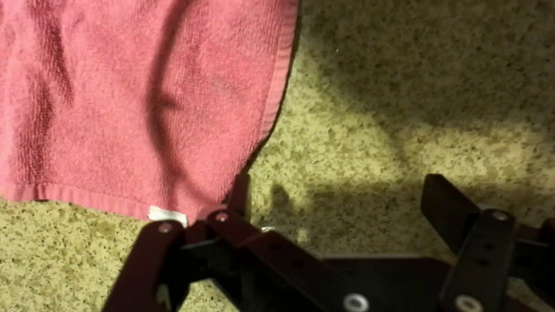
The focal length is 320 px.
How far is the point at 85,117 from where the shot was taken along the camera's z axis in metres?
0.21

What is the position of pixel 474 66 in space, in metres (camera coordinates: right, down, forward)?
(0.121, -0.057, 0.198)

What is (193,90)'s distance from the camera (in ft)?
0.68

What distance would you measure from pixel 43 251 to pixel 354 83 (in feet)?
0.83

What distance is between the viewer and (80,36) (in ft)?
0.67

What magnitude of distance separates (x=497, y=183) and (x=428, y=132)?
0.195ft

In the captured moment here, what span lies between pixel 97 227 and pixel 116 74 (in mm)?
110

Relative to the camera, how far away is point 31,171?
209mm

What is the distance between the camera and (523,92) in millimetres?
200

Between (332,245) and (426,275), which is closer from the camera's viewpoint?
(426,275)

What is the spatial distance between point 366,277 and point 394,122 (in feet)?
0.46

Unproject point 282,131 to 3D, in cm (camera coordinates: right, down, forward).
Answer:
(0.2, -1.7, 21.1)

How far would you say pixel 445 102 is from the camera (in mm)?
203

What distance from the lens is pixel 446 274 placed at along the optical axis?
8.8cm

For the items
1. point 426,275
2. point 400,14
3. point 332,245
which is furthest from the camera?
point 332,245

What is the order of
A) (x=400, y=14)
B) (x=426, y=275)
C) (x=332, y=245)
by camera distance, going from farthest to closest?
1. (x=332, y=245)
2. (x=400, y=14)
3. (x=426, y=275)

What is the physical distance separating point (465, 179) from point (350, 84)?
3.96 inches

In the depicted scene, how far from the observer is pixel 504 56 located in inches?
7.71

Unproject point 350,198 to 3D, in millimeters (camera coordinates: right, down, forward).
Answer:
(49, 28, 218)

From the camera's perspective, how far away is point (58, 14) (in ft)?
0.66

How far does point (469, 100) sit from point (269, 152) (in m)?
0.13

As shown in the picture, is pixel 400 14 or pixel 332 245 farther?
pixel 332 245

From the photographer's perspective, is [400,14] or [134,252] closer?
[134,252]
